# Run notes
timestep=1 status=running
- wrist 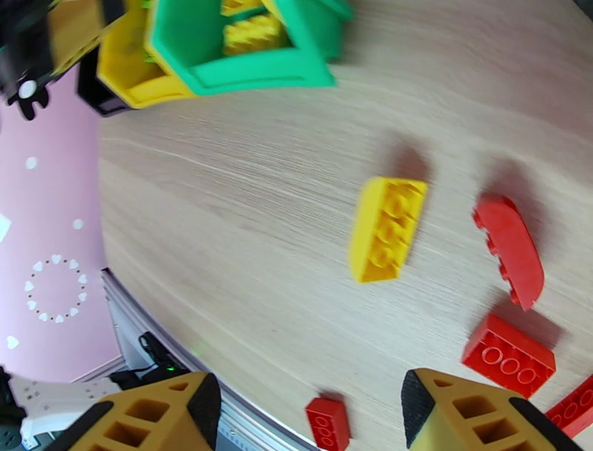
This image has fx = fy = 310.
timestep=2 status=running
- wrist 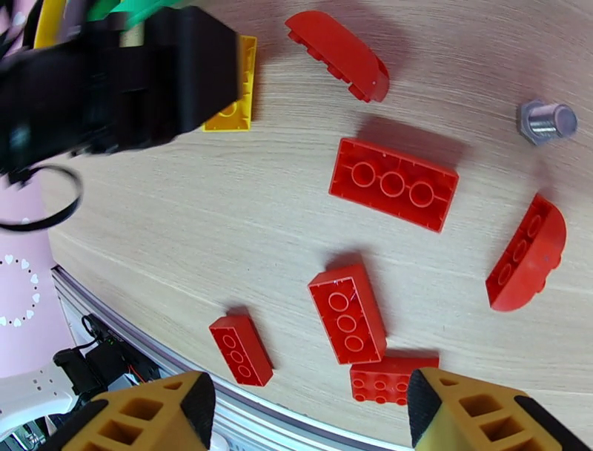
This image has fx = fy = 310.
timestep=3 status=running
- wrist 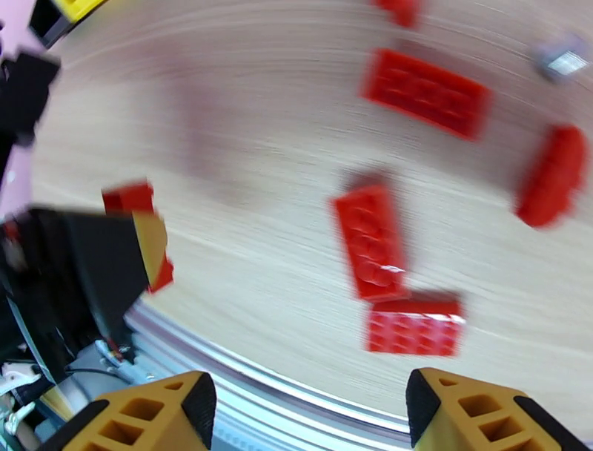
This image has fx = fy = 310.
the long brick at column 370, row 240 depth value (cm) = 17.2
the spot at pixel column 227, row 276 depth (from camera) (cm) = 24.6
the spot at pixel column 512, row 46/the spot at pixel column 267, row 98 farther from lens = spot at pixel column 267, row 98
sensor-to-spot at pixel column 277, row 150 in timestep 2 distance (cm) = 19.8
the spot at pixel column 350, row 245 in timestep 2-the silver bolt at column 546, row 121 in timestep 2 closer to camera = silver bolt at column 546, row 121 in timestep 2
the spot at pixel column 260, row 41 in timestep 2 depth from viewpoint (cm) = 17.7
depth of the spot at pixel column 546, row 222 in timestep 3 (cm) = 12.2
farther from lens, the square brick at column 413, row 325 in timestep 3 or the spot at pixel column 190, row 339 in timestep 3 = spot at pixel column 190, row 339 in timestep 3
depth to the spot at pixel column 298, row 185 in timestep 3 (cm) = 20.3
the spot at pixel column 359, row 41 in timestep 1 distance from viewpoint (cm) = 17.0
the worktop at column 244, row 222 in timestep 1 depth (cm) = 26.8
